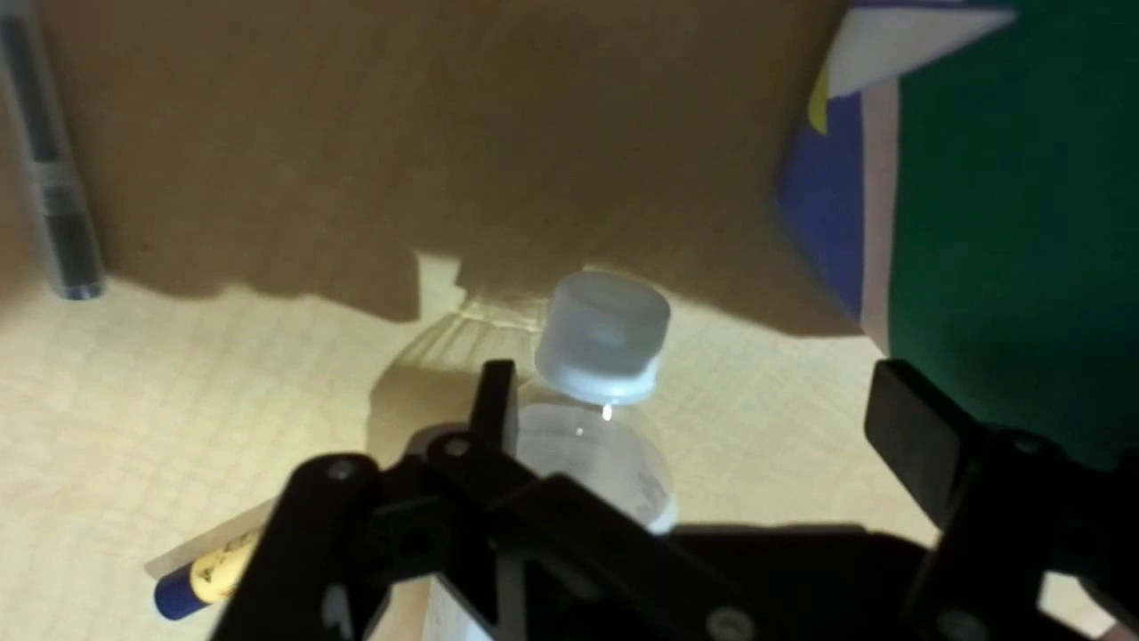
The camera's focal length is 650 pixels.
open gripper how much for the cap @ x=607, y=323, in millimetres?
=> 31 millimetres.
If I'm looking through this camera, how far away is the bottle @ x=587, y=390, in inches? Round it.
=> 7 inches.
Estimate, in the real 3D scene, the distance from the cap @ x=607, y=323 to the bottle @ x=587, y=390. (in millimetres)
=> 19 millimetres.
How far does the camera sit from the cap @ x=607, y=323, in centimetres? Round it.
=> 17 centimetres.
